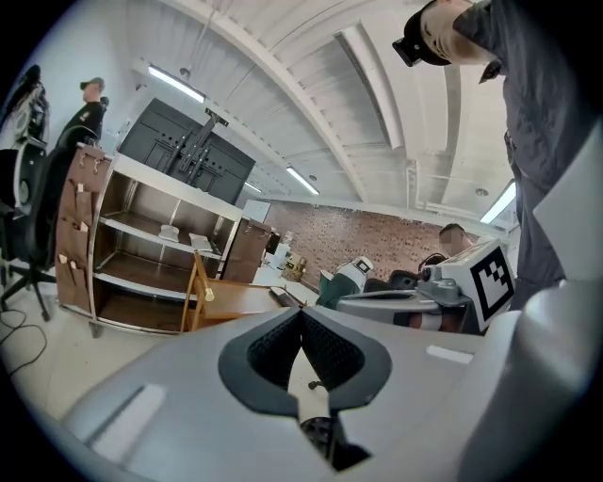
Question: What's the distance to the surface at (x=307, y=297) from the camera position in metres? Number only.
Answer: 3.13

Question: What's the distance to the surface at (x=392, y=234) from the camera position in metres? Number only.
Answer: 2.98

Question: What's the distance to the surface at (x=385, y=196) from the camera position in metres? Number only.
Answer: 3.09

Question: What's the distance to the surface at (x=317, y=260) from the camera position in metres? Number only.
Answer: 3.92

Question: What's the distance to the surface at (x=298, y=178) from the camera position in metres? Number only.
Answer: 3.22

